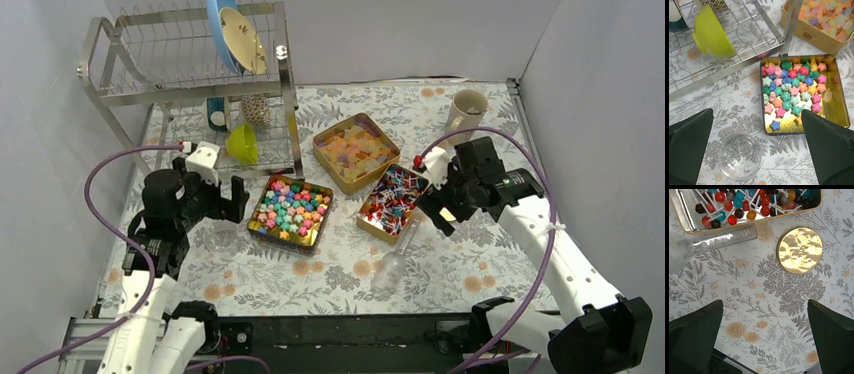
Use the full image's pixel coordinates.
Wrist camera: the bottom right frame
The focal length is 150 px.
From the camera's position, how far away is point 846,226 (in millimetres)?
272

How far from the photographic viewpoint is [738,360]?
0.347m

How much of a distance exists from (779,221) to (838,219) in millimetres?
109

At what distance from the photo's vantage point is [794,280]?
0.296 meters

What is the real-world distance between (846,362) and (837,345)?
1.1cm

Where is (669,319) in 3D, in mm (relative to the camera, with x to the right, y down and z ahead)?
(-173, 72, 288)

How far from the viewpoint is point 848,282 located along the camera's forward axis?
0.315m

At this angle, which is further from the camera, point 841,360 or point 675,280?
point 675,280

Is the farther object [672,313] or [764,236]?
[672,313]

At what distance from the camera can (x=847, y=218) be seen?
26.7 cm

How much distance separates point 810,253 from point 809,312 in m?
0.156

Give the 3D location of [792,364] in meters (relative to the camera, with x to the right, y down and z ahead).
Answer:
(0.078, 0.210, 0.377)

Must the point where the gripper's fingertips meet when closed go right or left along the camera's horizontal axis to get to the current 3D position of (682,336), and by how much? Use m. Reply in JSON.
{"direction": "left", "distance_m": 0.044}

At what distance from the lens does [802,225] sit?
260mm

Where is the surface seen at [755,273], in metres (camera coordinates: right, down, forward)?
(-0.011, -0.014, 0.280)

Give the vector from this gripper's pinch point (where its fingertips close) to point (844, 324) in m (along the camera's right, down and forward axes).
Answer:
(0.044, 0.003, -0.065)

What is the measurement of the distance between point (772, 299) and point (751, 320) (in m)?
0.062

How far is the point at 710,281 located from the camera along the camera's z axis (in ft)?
0.896

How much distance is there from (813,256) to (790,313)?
12.7cm

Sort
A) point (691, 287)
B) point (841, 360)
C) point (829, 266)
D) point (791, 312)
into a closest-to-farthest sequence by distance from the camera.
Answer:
point (841, 360) < point (691, 287) < point (829, 266) < point (791, 312)

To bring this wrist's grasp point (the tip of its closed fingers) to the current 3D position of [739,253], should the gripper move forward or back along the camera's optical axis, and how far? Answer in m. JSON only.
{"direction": "forward", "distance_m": 0.114}

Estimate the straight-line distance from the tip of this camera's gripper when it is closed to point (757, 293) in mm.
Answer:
146

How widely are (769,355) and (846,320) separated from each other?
30.8cm

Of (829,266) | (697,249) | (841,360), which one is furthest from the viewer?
(829,266)

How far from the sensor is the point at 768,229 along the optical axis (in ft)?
0.837

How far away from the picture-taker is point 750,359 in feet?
1.156

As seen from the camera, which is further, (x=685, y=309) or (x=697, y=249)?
(x=685, y=309)
